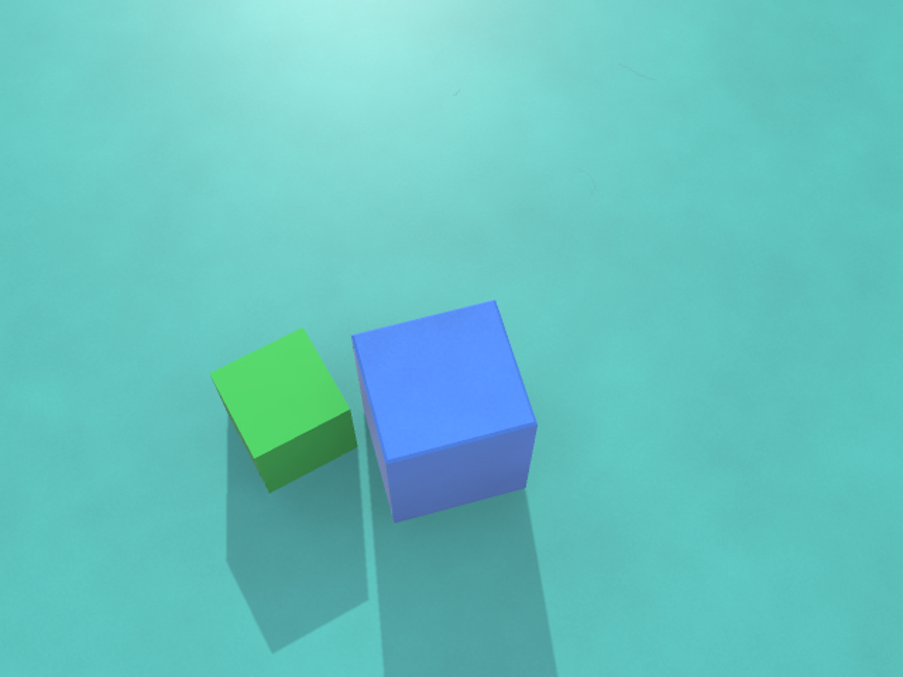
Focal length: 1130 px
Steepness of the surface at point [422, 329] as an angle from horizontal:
0 degrees
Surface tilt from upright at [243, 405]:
90 degrees
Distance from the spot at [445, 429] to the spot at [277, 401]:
2.2 inches
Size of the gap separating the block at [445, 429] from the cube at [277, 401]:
0.2 inches
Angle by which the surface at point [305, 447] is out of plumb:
0 degrees
